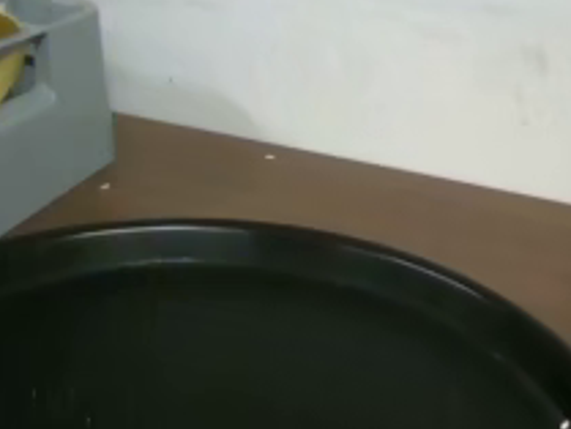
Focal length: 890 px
<question>Need to know the nearer one: the point at (536, 353) or the point at (424, 56). Return JSON.</question>
<answer>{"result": "point at (536, 353)"}</answer>
<question>What depth does the camera see the point at (446, 154) at (cm)? Return JSON.</question>
<answer>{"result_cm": 62.9}</answer>
<question>Find the distance between the point at (36, 364) and the camera. (in cm) Return JSON.</question>
<answer>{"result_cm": 41.1}</answer>
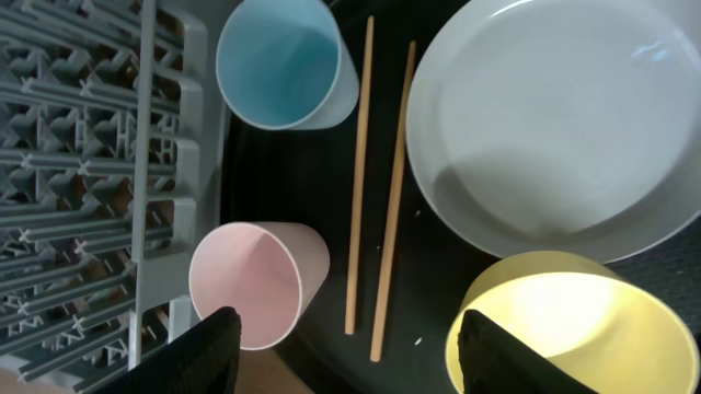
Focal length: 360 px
<question>Need to know the nearer one: the point at (136, 106) or the point at (607, 128). Return JSON.</question>
<answer>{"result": "point at (607, 128)"}</answer>
<question>What depth does the camera see the point at (434, 175) at (cm)? Return JSON.</question>
<answer>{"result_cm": 25.3}</answer>
<question>Find the distance between the point at (305, 84) and the camera. (in cm) Return JSON.</question>
<answer>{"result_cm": 27.6}</answer>
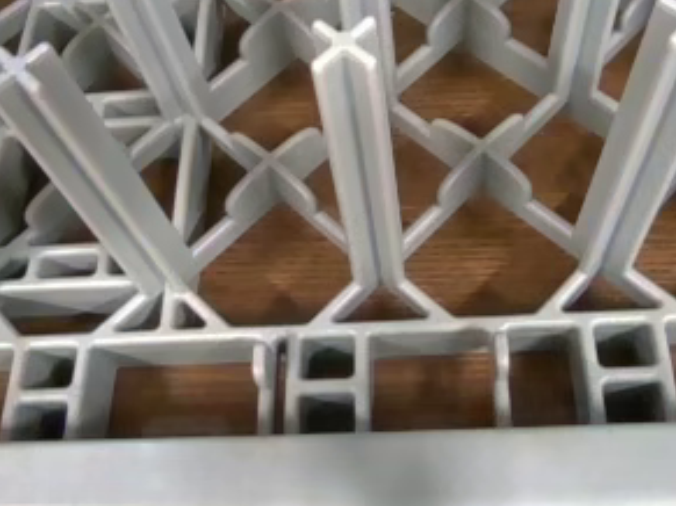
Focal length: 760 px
<question>Need to know the nearer one: the point at (45, 12) or the point at (519, 212). Return JSON.</question>
<answer>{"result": "point at (519, 212)"}</answer>
<question>What depth does the camera see the point at (212, 186) at (cm)? Return JSON.</question>
<answer>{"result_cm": 21.9}</answer>
<question>Find the distance between the point at (282, 24) and the camera. (in cm) Return JSON.</question>
<answer>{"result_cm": 21.8}</answer>
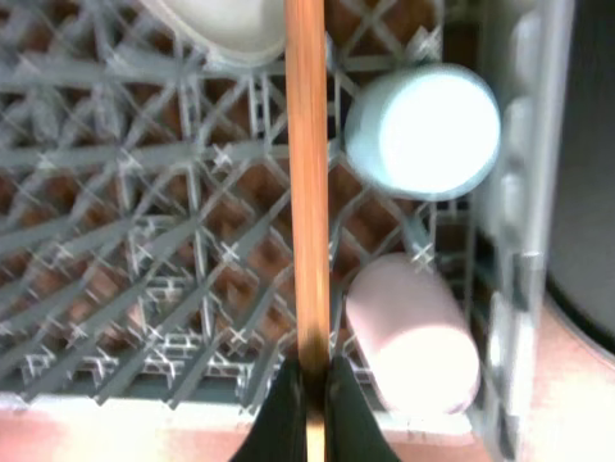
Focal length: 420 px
<question>Need to know the nearer one: the point at (472, 377) or the point at (276, 304). Return JSON.</question>
<answer>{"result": "point at (472, 377)"}</answer>
<question>What depth does the camera see the point at (96, 223) at (cm)? Return JSON.</question>
<answer>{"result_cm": 33.5}</answer>
<question>Find the distance between the point at (523, 35) and the camera. (in cm) Return JSON.</question>
<answer>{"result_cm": 20.8}</answer>
